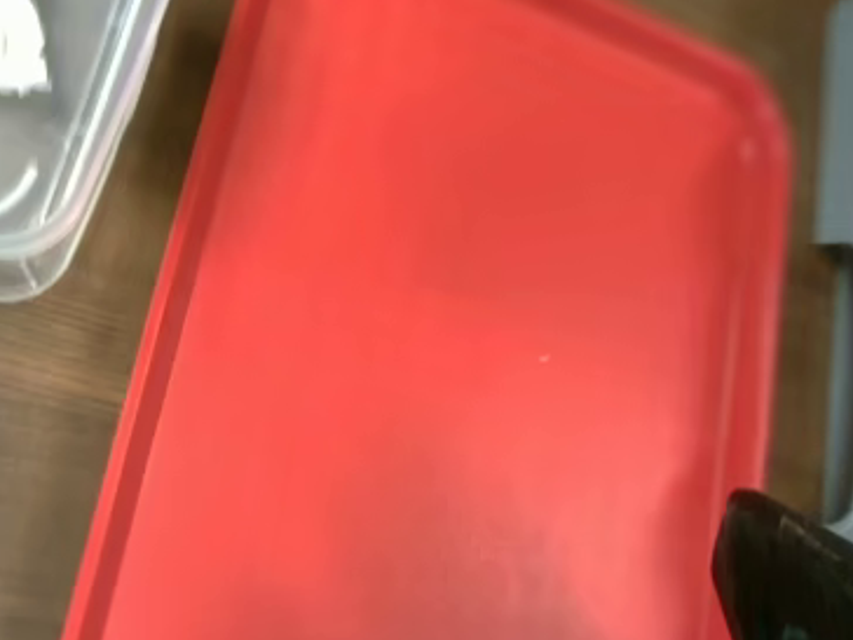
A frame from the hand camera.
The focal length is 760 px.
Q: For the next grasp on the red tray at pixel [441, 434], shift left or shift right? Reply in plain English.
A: That's right.
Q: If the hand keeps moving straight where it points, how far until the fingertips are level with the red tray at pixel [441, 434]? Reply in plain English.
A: The red tray at pixel [441, 434]: 18.4 cm.
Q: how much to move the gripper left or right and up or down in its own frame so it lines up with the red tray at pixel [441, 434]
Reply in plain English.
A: The gripper should go 3.7 cm to the right and 13.4 cm down.
